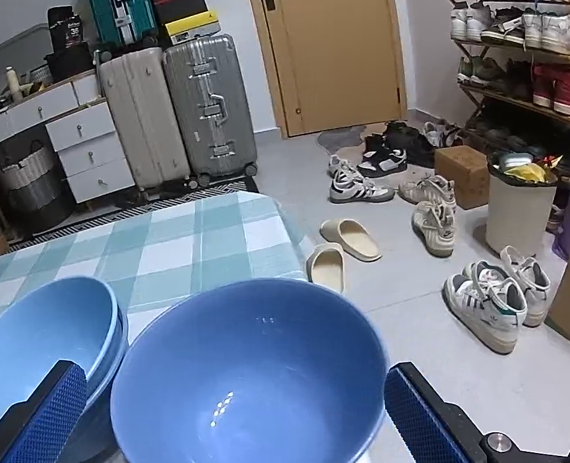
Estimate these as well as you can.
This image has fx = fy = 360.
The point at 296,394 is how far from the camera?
~0.27 meters.
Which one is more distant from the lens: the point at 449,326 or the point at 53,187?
The point at 53,187.
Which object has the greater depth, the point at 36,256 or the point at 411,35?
The point at 411,35.
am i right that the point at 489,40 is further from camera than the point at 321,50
No.
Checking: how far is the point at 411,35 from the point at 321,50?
~0.71 meters.
